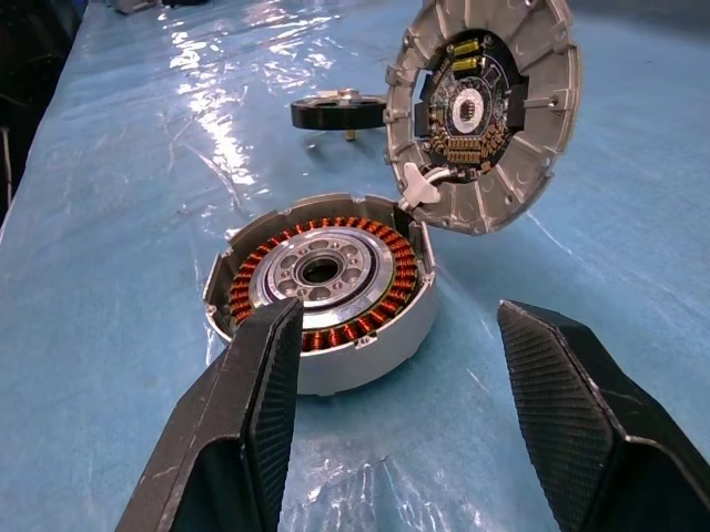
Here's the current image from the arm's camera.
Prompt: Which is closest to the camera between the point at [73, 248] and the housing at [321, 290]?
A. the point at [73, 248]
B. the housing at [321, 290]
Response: B.

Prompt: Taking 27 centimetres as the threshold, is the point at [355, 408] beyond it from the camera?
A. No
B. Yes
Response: A.

